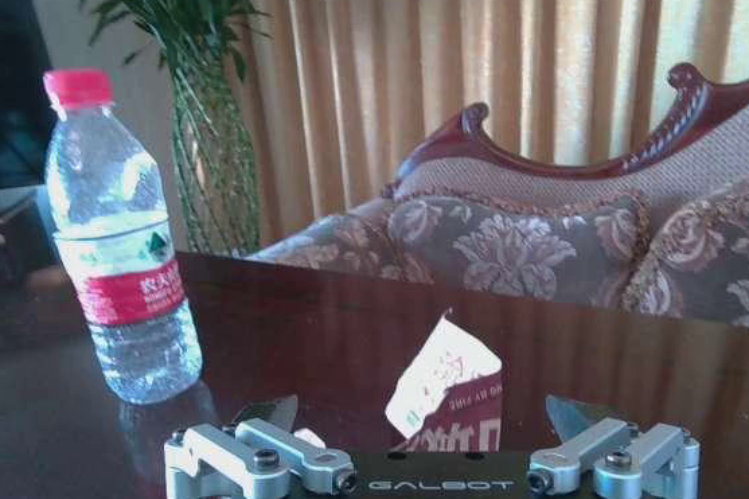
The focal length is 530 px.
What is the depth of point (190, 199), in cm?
204.3
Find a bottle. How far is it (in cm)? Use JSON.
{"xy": [114, 244], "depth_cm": 30.9}
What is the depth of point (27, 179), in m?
2.064
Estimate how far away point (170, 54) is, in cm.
181.6
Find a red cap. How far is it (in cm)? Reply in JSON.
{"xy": [85, 86], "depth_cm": 29.5}
